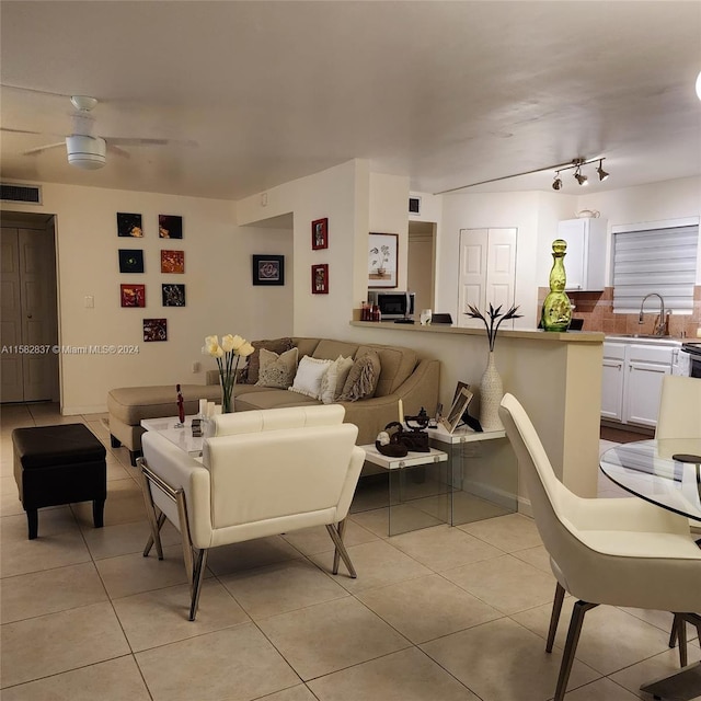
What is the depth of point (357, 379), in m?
4.25
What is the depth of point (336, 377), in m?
4.51
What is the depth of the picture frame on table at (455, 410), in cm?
375.1
